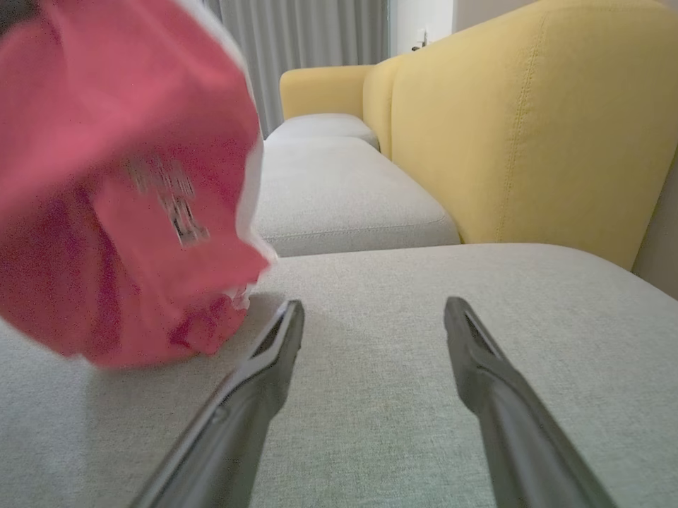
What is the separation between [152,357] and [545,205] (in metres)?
0.573

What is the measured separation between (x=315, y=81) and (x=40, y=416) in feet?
9.141

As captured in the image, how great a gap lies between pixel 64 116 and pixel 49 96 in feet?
0.049

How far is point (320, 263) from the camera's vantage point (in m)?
0.412

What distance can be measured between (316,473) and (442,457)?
0.069 metres

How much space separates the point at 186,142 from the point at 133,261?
0.230 ft

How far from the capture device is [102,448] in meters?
0.198

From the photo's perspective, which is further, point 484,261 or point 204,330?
point 484,261

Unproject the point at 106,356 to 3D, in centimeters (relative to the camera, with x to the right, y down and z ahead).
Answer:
(-14.7, 6.6, 22.7)

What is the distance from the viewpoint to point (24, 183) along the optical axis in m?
0.175

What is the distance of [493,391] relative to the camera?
0.070m

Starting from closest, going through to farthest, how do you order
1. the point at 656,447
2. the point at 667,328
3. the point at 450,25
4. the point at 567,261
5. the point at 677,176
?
the point at 656,447 < the point at 667,328 < the point at 567,261 < the point at 677,176 < the point at 450,25

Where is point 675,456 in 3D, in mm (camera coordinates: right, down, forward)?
(189, 114, 165)

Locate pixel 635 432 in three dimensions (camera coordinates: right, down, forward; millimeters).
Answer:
(176, 106, 180)

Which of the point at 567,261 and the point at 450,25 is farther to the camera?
the point at 450,25

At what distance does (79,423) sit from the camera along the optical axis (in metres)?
0.215

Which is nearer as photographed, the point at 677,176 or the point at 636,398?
the point at 636,398

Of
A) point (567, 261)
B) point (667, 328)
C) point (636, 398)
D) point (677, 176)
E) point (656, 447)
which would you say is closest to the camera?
point (656, 447)

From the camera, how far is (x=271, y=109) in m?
3.495

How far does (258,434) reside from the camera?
0.234ft

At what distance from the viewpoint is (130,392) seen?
23.5cm

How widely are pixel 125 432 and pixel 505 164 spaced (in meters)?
0.575

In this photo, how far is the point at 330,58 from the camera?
333.8cm
